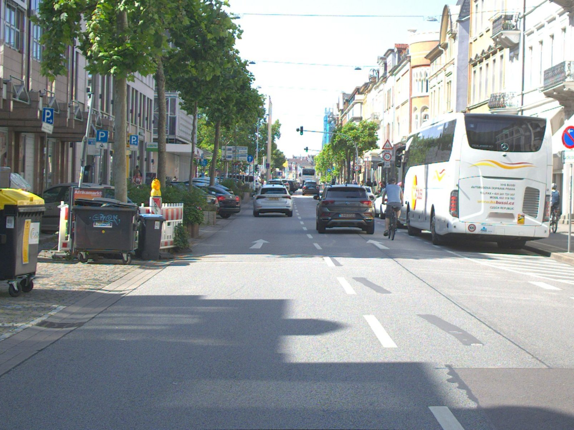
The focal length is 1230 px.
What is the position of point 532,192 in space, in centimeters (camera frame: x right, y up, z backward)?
(607, 56, -3029)

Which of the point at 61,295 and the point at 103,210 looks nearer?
the point at 61,295

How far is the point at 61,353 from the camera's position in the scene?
36.0ft

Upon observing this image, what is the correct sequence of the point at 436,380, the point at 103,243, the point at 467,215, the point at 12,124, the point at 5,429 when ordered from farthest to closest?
the point at 12,124 > the point at 467,215 > the point at 103,243 > the point at 436,380 > the point at 5,429

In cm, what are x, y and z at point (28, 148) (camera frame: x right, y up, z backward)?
(-1126, 289, -5357)

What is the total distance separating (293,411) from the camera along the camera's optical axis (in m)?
8.16

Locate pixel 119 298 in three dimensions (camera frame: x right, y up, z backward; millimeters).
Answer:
(-2283, -1134, -16779)

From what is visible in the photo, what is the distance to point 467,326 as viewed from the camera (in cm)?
1320

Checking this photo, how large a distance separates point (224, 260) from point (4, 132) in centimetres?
2734

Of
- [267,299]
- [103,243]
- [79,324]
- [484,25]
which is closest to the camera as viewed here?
[79,324]

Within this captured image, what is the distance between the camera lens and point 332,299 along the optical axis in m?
16.5

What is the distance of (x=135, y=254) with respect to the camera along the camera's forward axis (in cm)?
2352

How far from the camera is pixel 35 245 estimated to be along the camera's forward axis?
17043mm

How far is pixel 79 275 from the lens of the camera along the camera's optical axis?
66.2ft

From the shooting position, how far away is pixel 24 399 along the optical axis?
339 inches

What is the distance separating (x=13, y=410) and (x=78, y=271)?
41.7ft

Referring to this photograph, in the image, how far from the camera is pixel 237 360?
10.6m

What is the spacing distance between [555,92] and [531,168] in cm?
2785

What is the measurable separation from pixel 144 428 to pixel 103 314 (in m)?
7.35

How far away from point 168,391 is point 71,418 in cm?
121

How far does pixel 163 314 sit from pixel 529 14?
2026 inches

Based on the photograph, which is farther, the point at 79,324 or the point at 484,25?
the point at 484,25

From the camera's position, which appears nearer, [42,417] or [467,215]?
[42,417]
